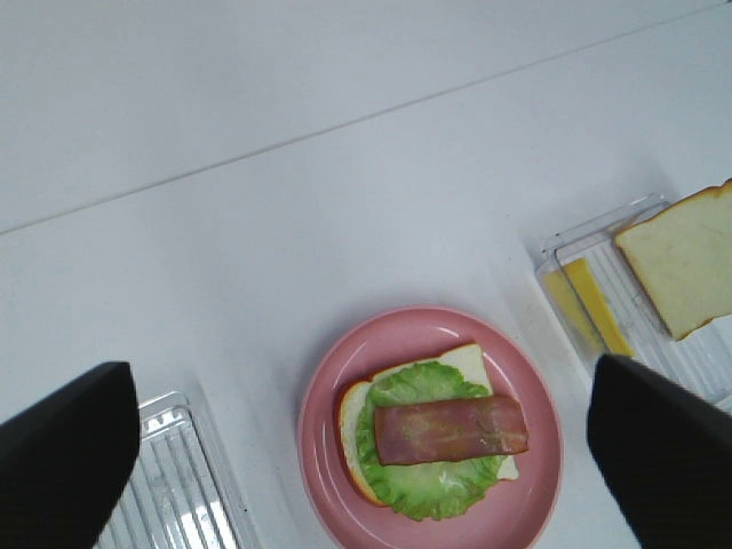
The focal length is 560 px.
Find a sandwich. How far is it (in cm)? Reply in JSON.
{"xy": [430, 439], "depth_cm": 43.5}
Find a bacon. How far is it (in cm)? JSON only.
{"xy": [466, 428], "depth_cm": 44.2}
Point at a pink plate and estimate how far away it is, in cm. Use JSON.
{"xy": [507, 520], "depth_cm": 44.7}
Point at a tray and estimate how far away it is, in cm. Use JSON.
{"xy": [698, 360], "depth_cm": 53.0}
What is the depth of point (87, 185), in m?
0.49
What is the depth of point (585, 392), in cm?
50.4
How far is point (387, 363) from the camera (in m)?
0.48
